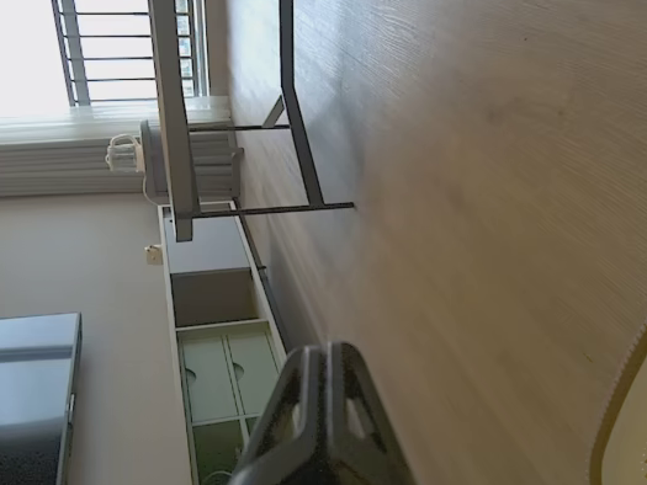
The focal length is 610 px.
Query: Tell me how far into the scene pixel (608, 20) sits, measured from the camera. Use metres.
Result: 0.66
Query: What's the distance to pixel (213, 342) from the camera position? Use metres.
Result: 1.98
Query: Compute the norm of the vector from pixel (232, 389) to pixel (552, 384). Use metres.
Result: 1.17
